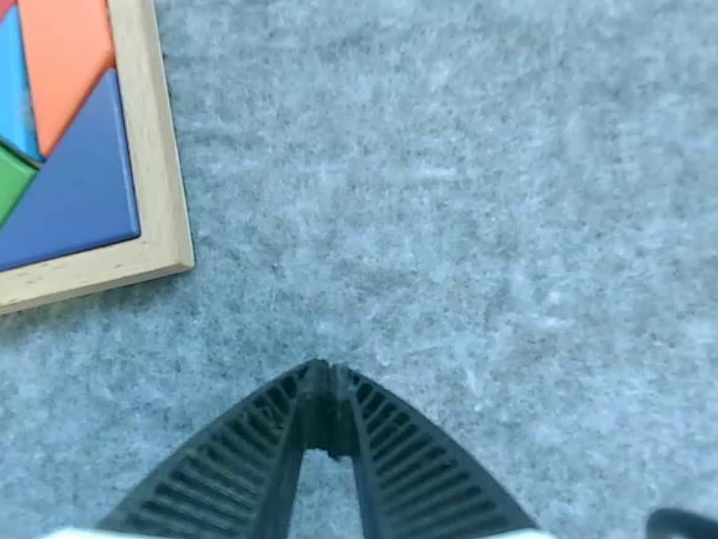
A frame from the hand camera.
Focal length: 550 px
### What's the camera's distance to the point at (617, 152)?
13.5cm

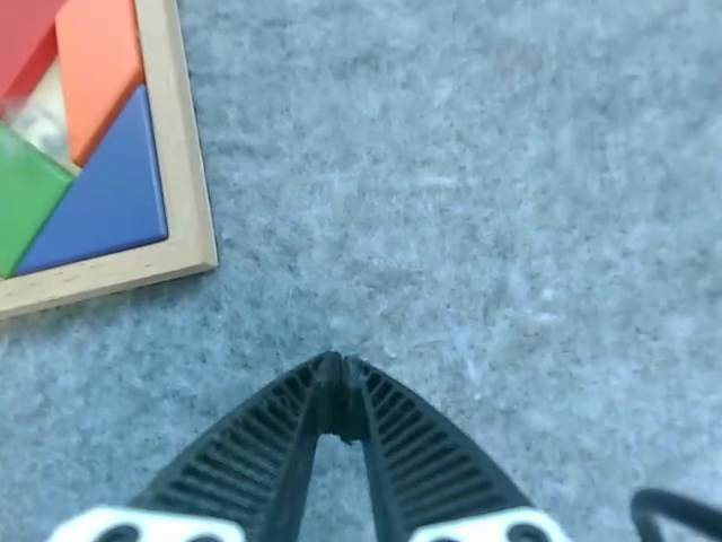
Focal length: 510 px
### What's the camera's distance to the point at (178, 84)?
15.0cm

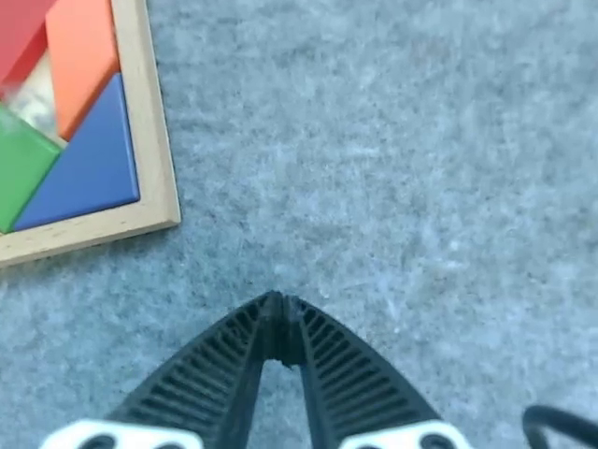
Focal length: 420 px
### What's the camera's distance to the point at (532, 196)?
13.2cm

